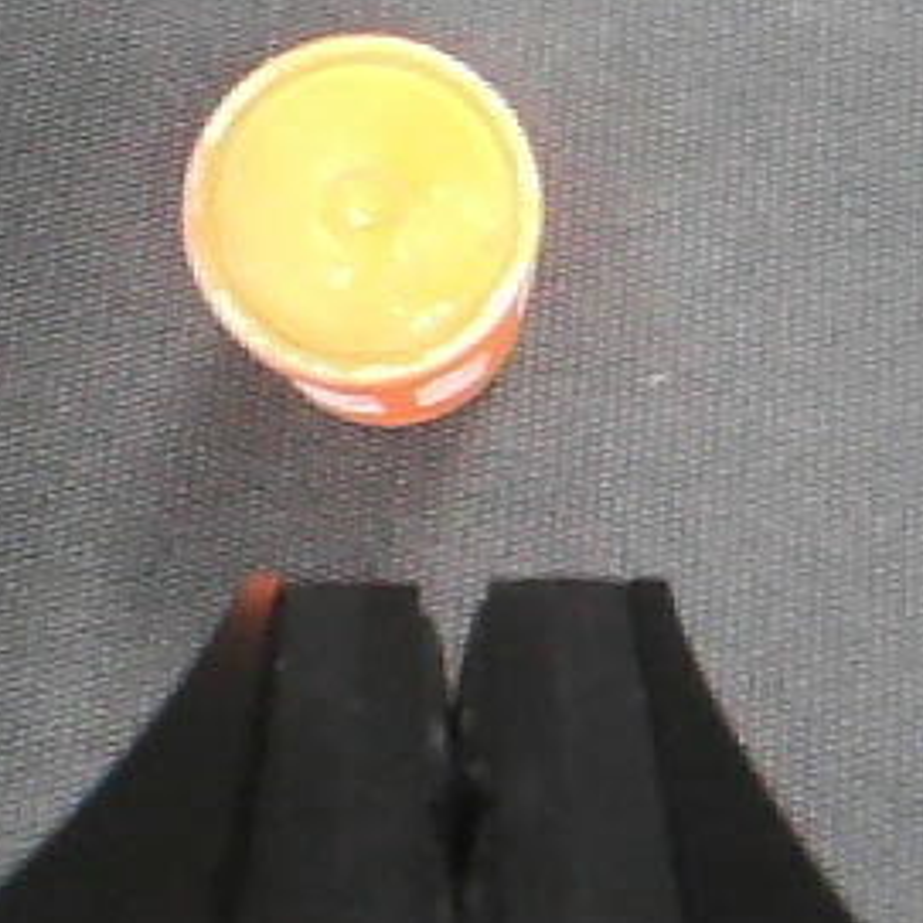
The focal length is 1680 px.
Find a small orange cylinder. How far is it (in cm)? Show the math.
Position in the image: (362, 185)
Edge pixels: (185, 229), (539, 229)
Apparent span = 539 - 185 = 354 px
Physical span ≈ 4.6 cm
Depth = focal length · physical span / apparent span = 1680 · 4.6 / 354 = 21.8 cm
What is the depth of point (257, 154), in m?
0.221
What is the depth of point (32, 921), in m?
0.077
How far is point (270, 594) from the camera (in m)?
0.110
